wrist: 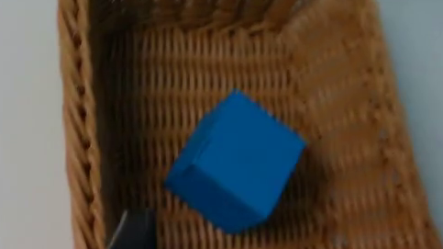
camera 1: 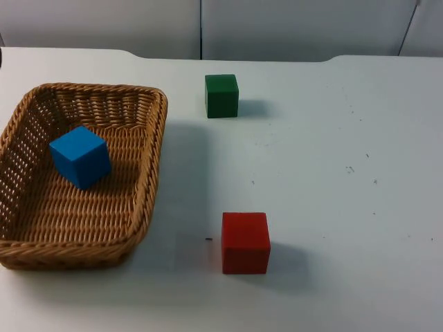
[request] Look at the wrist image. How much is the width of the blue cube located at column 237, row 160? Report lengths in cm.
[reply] I'd estimate 6.3 cm.
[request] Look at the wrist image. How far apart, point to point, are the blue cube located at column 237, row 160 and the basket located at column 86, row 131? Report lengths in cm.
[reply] Straight line: 8.2 cm.
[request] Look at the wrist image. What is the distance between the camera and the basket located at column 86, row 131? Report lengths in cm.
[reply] Maybe 28.1 cm.
